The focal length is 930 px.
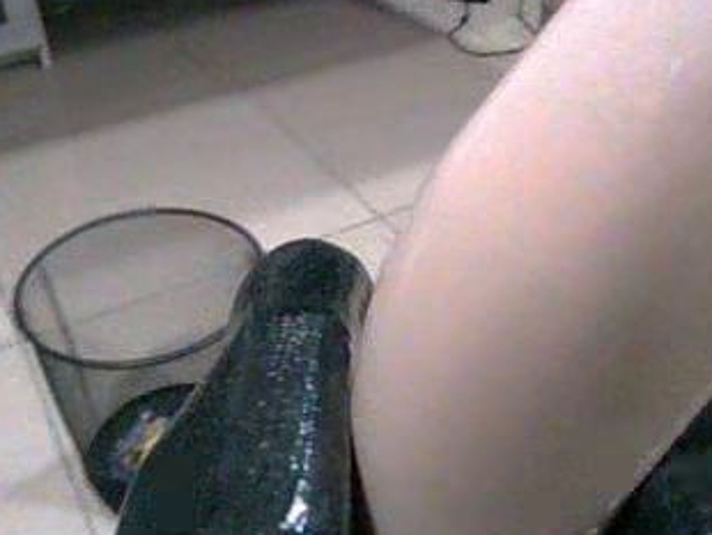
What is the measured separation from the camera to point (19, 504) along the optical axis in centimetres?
93.3

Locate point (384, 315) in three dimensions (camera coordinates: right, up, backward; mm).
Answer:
(2, -3, -61)

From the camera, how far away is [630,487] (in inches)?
2.46

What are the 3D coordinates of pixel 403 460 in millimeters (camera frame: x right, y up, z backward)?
(3, -12, -60)

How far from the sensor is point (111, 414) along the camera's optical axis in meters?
0.827

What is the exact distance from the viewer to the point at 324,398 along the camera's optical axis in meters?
0.062

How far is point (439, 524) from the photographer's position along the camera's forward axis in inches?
2.41

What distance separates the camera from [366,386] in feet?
0.203

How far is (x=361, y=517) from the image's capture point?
0.204ft

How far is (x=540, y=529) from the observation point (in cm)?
6.1

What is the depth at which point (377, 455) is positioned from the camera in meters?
0.061

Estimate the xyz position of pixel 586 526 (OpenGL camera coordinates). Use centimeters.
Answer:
(1.5, -1.7, -6.3)
